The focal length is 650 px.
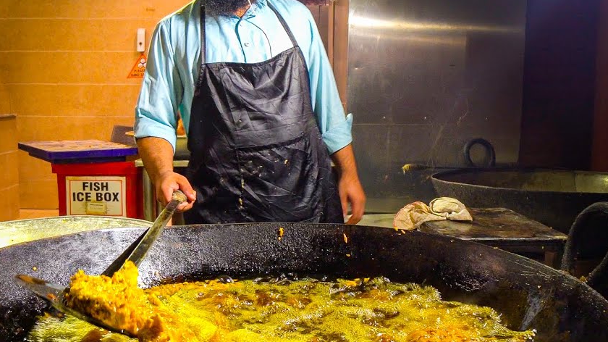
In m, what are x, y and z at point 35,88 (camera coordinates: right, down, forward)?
(-2.79, -0.86, 6.47)

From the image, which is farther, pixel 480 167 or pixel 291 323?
pixel 480 167

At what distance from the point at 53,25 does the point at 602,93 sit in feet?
16.5

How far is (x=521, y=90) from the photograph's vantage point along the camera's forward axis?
12.2 ft

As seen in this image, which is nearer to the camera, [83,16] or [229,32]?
[229,32]

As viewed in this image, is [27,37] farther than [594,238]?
Yes

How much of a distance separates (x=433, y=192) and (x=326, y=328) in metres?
2.41

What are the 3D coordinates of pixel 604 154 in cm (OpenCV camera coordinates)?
(170, -9, 387)

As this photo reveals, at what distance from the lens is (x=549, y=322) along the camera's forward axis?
125 cm

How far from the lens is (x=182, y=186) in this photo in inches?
78.4

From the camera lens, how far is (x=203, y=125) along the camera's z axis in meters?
2.44

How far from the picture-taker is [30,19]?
20.8ft

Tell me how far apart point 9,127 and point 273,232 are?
553 cm

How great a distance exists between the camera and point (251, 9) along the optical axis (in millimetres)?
2546

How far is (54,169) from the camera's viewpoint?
13.2 ft

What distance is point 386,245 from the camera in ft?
5.40

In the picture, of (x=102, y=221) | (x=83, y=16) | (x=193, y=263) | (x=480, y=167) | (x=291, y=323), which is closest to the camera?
(x=291, y=323)

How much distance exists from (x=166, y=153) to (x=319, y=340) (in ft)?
3.91

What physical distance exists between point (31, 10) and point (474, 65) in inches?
184

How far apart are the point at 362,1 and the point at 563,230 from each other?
161 cm

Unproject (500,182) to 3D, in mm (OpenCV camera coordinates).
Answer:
(988, 60, 3386)

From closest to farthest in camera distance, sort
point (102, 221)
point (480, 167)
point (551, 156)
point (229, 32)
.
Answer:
point (102, 221), point (229, 32), point (480, 167), point (551, 156)

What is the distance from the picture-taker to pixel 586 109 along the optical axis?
4.00m
